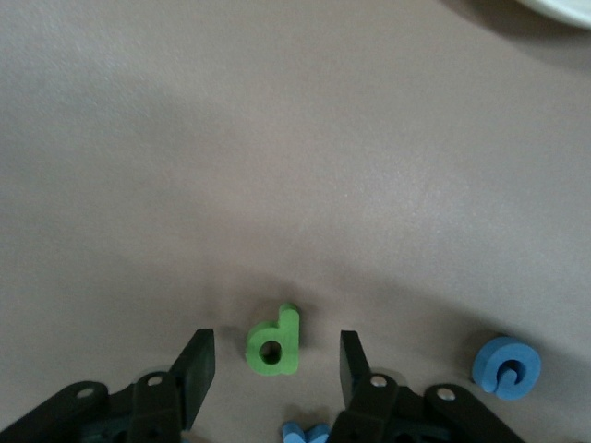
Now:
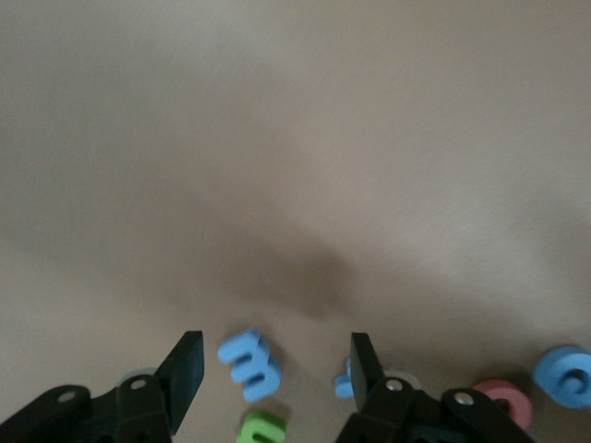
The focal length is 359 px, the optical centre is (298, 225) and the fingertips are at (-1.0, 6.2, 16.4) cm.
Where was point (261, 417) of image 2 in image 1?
out of view
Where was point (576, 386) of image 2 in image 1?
[513, 377]
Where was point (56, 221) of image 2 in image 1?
out of view
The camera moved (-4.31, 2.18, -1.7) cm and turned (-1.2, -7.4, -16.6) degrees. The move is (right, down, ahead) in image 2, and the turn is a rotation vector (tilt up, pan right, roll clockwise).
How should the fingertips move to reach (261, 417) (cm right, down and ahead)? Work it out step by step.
In image 1: out of view, so can't triangulate
Depth ≈ 20.3 cm
Right of the camera = (x - centre x) · depth / focal length = (261 - 298) · 20.3 / 359 = -2.1 cm
Down from the camera = (y - centre y) · depth / focal length = (417 - 225) · 20.3 / 359 = 10.9 cm
Offset = (right, down, depth) - fingertips = (-2.1, 10.9, 20.3) - (-1.0, 6.2, 16.4) = (-1.1, 4.7, 3.9) cm
If I closed now, would that point be between the fingertips? no
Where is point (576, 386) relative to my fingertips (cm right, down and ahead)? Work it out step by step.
In image 1: (513, 377)
Lens distortion: small
Corrected for the turn = (513, 377) rotated by (1.2, 7.4, 16.6) degrees = (521, 446)
Shift in y = 446 - 386 = 60 px
Pixels from centre = 446 - 225 = 221 px
Depth = (focal length · move down - pixels from centre · move ahead) / shift = (359 · 2.18 - 221 · (-1.7)) / 60 = (782.62 - (-375.7)) / 60 = 1158.32 / 60 = 19.3 cm
Right of the camera ≈ 15.1 cm
Down from the camera ≈ 8.7 cm
Offset = (right, down, depth) - fingertips = (15.1, 8.7, 19.3) - (-1.0, 6.2, 16.4) = (16.1, 2.5, 2.9) cm
If I closed now, would that point be between the fingertips? no
